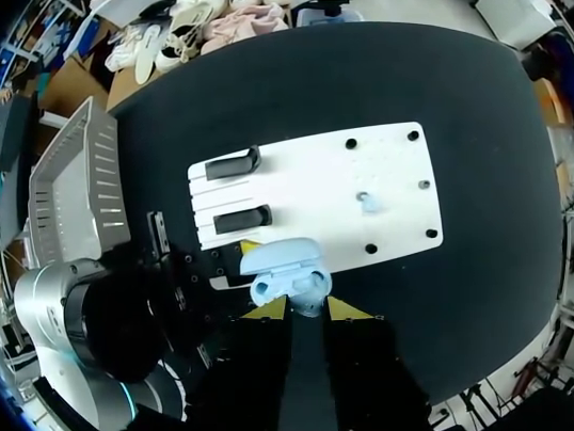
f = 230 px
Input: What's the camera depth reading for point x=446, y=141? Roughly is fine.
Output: Roughly 0.23 meters from the viewpoint.
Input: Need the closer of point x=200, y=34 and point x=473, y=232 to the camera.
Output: Point x=473, y=232 is closer.
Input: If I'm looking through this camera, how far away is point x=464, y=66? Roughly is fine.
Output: Point x=464, y=66 sits about 0.22 meters away.
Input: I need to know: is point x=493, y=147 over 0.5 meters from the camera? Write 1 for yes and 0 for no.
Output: 0
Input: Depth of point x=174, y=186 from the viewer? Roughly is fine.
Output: Estimated at 0.28 meters.
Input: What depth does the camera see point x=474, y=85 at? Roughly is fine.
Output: That's 0.22 meters.
